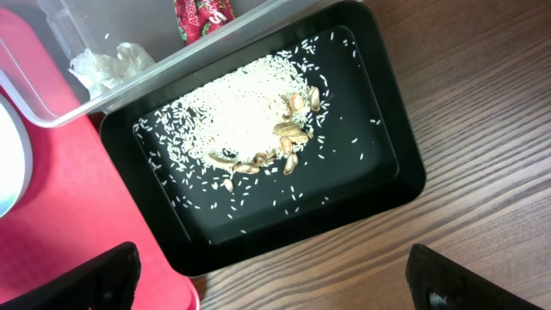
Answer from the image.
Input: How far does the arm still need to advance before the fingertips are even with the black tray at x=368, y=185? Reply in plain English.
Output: Close to 18.4 cm.
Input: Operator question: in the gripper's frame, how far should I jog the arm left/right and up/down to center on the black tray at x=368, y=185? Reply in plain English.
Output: You'd move 10.0 cm to the right and 8.2 cm down.
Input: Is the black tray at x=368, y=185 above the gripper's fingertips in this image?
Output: Yes.
